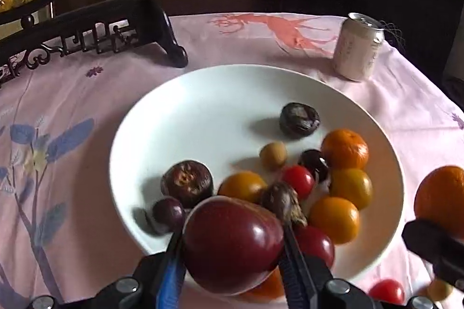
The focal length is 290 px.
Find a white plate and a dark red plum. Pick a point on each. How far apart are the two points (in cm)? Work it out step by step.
White plate: at (213, 96), depth ≈ 30.4 cm
Dark red plum: at (232, 246), depth ≈ 9.4 cm
Offset in the image plane ≈ 9.8 cm
Depth offset = 30.4 - 9.4 = 21.0 cm
Total distance = sqrt(offset in the image plane^2 + depth offset^2) = sqrt(9.8^2 + 21.0^2) = 23.2 cm
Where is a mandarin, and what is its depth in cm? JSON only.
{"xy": [450, 201], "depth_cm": 9.7}
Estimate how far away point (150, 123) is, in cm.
26.2
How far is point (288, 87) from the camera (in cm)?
31.7
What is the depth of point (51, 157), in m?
0.248
